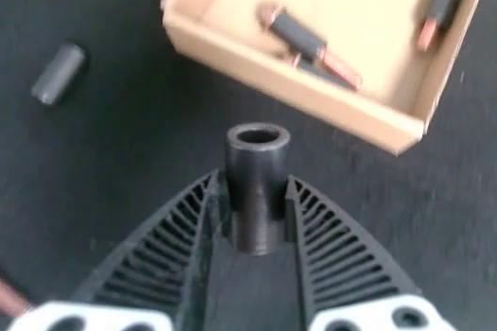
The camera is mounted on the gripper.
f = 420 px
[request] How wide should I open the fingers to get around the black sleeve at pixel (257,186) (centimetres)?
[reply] Around 1.7 cm across.
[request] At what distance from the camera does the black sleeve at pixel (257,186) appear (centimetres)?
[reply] I'd say 12.2 cm.
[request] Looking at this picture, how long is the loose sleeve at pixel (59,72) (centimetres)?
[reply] About 4.4 cm.
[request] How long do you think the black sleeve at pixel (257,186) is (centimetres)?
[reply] around 4.0 cm
